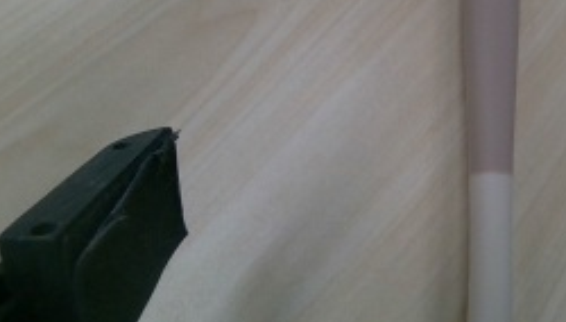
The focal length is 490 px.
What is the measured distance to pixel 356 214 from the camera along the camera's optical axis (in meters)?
0.176

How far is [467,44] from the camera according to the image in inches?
7.52

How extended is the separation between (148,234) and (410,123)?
12.5cm

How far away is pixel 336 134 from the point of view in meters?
0.185

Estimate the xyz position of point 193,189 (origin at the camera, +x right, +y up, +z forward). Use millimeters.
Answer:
(-31, -10, 180)

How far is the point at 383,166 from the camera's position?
0.181 m

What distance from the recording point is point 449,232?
0.567 ft

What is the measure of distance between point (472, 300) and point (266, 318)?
0.068 meters

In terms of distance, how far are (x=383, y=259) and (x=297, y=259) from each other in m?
0.030

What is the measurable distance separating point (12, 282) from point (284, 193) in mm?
116

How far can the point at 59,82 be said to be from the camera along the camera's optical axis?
0.193 metres

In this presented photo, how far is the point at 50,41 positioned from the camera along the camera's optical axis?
19.9cm

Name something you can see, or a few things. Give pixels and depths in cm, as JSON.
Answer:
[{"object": "handle", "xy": [487, 178], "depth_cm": 17.5}]

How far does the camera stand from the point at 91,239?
72 millimetres

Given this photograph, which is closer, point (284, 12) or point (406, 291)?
point (406, 291)

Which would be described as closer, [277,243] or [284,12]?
[277,243]

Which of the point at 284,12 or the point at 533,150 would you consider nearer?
the point at 533,150

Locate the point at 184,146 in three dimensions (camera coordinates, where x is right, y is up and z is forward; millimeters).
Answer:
(-35, 6, 185)
